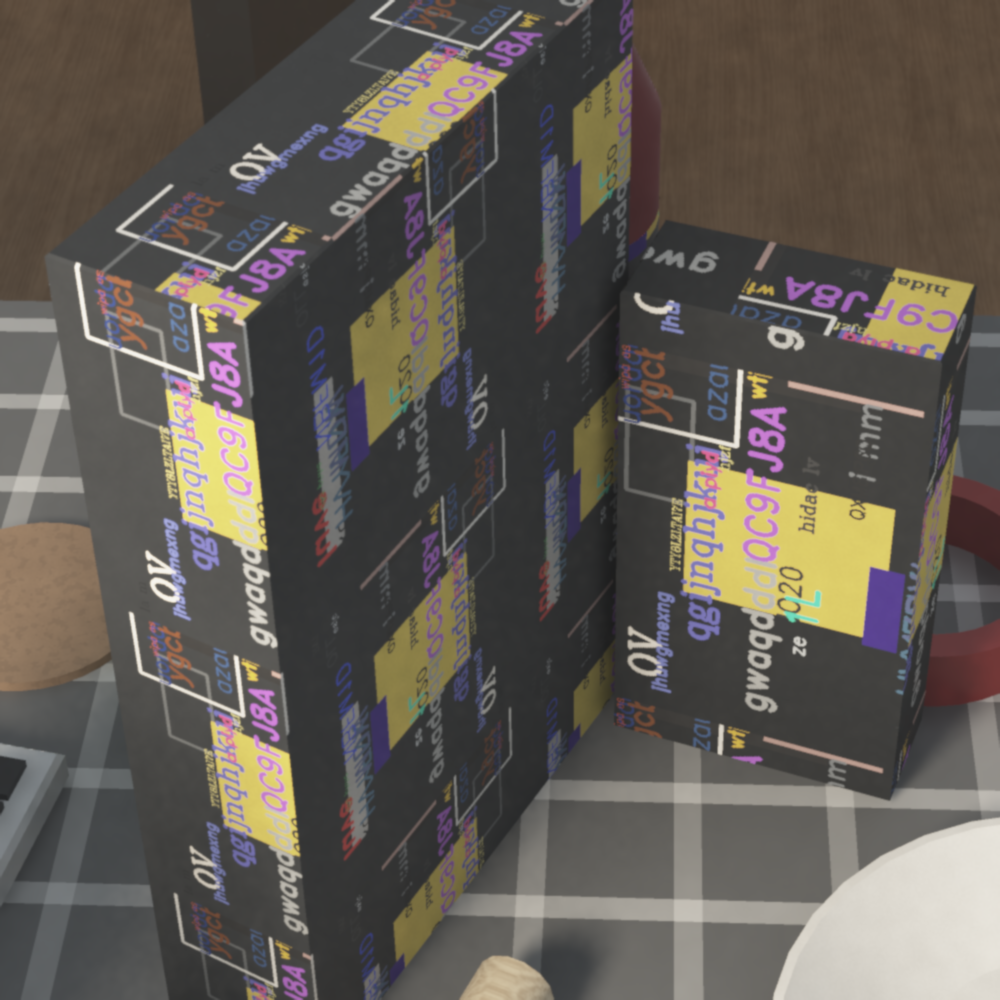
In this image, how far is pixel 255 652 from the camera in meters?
0.651

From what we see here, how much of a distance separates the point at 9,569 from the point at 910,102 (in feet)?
6.027

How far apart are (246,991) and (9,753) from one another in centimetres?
14.1

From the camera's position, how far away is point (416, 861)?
77.2 cm

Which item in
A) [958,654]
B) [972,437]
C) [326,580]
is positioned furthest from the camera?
[972,437]

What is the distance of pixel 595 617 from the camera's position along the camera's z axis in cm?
84.0

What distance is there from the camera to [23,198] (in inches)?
98.78

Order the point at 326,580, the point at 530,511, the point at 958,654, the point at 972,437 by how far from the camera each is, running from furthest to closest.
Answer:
the point at 972,437, the point at 958,654, the point at 530,511, the point at 326,580

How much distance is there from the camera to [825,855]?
0.824 meters

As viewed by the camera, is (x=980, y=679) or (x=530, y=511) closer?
(x=530, y=511)

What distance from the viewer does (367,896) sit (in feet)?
2.453

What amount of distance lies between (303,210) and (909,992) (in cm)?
32.2

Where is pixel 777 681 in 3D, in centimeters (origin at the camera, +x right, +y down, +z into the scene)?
(9.0, 5.9, 82.6)

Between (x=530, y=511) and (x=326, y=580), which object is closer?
(x=326, y=580)

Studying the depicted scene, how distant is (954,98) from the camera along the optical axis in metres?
2.615

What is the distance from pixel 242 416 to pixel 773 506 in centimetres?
23.4

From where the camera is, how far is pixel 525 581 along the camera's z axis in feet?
2.548

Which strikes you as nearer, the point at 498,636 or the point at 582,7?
the point at 582,7

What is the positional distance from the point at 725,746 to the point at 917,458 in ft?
0.500

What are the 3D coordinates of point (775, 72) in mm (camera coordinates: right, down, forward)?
(289, -449, 2660)

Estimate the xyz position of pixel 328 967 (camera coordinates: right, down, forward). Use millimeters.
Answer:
(-50, 136, 739)

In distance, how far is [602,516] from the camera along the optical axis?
32.14 inches

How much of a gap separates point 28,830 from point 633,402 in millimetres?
244
